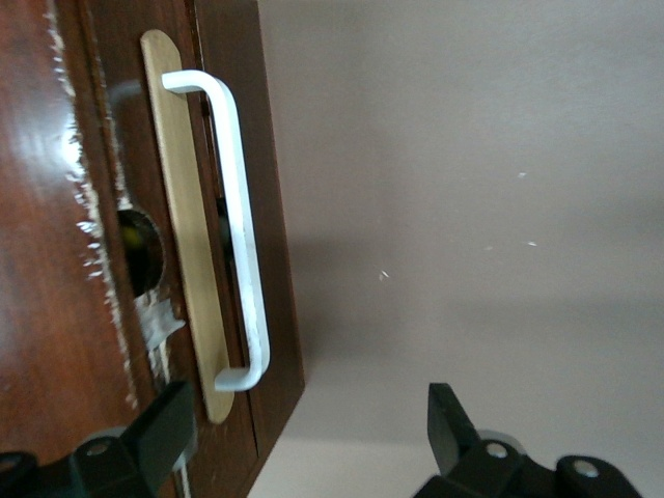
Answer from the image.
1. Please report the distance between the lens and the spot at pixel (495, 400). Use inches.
13.8 in
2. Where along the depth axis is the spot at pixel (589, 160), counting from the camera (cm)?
29.8 cm
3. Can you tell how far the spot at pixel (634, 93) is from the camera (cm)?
28.3 cm
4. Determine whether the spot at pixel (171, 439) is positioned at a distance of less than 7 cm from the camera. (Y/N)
N
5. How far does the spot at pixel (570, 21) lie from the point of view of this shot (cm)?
28.3 cm
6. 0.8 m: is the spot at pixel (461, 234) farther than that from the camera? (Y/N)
N
